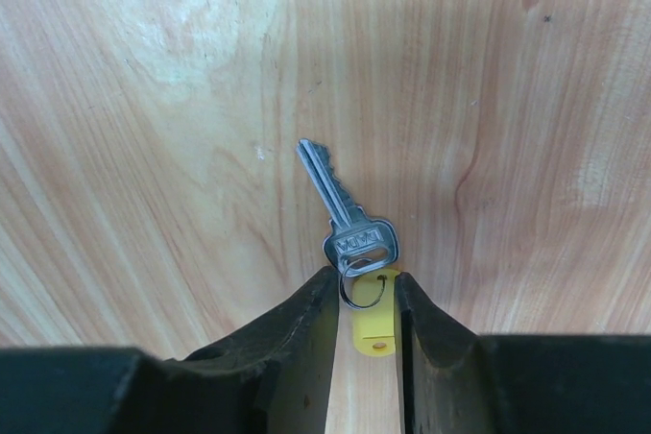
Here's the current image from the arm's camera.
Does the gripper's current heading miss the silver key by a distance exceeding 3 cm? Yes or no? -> no
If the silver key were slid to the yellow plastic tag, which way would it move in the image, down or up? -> down
